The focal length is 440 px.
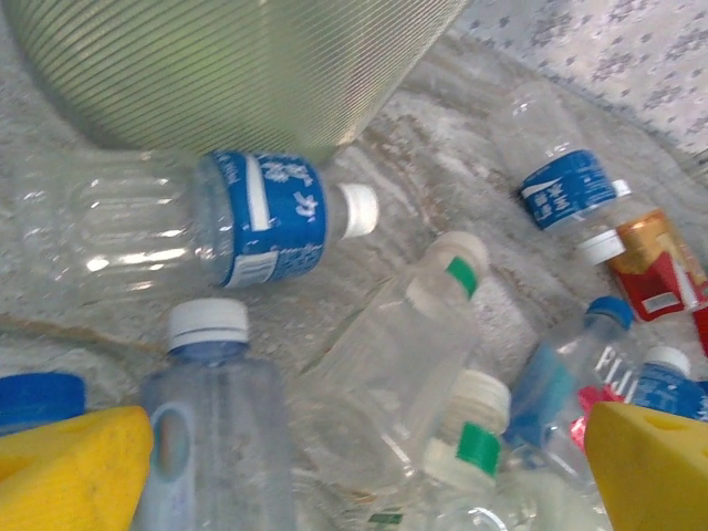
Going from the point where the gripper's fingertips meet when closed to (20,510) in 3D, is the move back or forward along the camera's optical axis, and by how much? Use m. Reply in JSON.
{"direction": "back", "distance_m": 0.032}

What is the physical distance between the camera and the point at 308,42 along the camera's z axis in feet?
0.50

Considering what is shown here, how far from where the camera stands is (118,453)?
83mm

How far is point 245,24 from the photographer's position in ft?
0.47

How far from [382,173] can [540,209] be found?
147mm

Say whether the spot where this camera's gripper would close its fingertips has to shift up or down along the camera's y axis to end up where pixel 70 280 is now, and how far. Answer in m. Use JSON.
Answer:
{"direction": "up", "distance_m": 0.030}

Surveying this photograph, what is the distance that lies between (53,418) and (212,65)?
0.436 feet

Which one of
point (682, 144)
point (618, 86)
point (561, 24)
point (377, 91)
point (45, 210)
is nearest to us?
point (45, 210)

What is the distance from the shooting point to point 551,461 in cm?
22.8

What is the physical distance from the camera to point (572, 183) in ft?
1.13

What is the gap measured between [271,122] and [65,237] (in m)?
0.10

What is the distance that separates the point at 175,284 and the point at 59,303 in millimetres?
61

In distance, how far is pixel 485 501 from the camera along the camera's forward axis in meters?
0.19

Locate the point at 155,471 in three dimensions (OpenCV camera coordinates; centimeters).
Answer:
(-6.9, 6.9, 14.4)

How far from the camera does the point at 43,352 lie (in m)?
0.18

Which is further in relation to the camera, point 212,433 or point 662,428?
point 212,433

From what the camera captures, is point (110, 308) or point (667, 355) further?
point (667, 355)

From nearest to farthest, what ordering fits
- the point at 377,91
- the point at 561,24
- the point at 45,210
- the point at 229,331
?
the point at 45,210 → the point at 229,331 → the point at 377,91 → the point at 561,24

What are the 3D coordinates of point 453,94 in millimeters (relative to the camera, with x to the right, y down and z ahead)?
(89, -163, 410)

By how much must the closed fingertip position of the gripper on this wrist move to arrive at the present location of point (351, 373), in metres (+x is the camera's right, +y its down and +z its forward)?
(-0.005, 0.007, 0.078)

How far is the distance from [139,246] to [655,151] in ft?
2.25

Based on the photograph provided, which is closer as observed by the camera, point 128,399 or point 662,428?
point 662,428

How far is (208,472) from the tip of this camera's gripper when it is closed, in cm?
8.4

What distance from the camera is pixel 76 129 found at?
0.715ft

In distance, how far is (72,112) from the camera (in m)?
0.20

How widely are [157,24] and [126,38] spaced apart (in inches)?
0.62

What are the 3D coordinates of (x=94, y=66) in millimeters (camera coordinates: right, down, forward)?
(-103, -77, 166)
